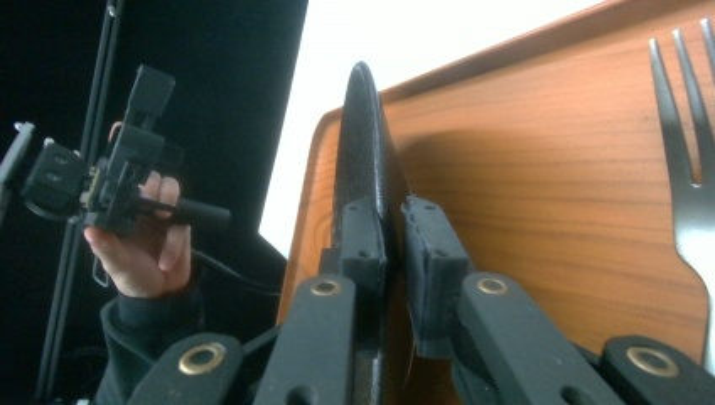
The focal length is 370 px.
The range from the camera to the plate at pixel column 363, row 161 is 15 cm.
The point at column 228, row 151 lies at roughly 121 cm from the camera.
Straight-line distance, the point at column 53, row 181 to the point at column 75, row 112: 106 cm.
